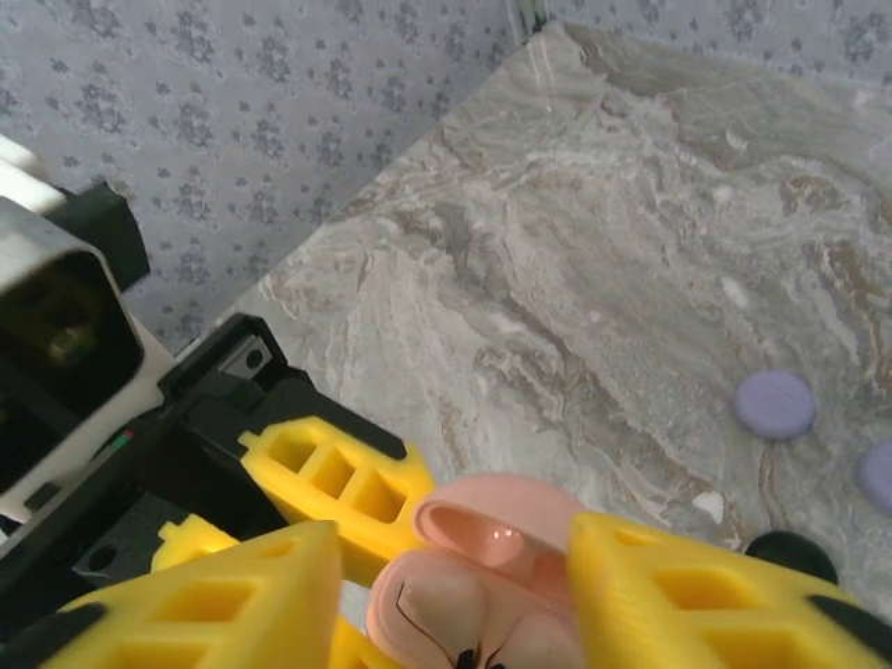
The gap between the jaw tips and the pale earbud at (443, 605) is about 2cm.
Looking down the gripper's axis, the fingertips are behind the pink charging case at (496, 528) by 1cm.
